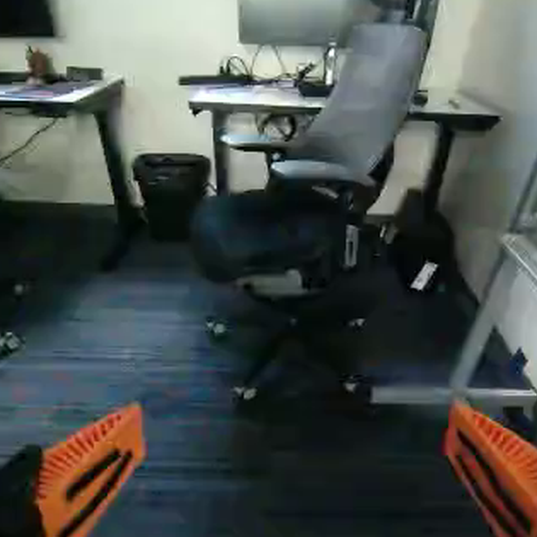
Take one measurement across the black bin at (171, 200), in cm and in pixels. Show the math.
Physical size ≈ 43.0 cm
Endpoints: (171, 154), (171, 239)
Size in pixels = 239 - 154 = 85 px
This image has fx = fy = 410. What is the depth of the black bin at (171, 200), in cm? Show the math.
Depth = focal length × physical size / size in pixels = 410 × 43.0 / 85 = 207.4 cm
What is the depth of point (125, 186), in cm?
215.8
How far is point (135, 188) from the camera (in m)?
2.288
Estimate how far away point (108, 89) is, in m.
1.816
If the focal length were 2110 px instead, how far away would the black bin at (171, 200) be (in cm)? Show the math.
Depth = focal length × physical size / size in pixels = 2110 × 43.0 / 85 = 1067.4 cm
